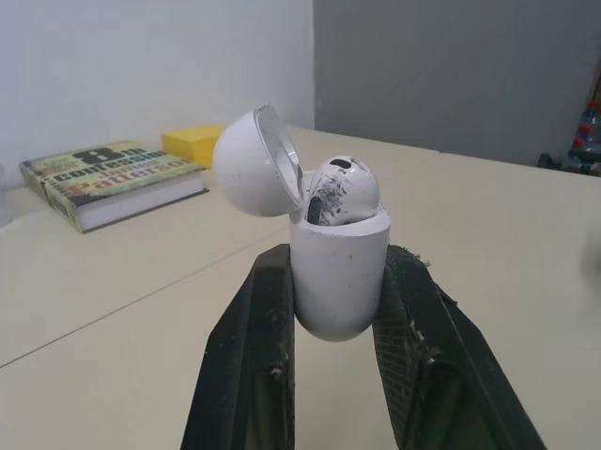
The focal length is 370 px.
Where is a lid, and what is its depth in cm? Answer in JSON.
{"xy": [257, 172], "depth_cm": 6.4}
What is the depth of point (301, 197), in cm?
7.0
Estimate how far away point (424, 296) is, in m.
0.067
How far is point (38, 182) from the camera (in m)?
0.472
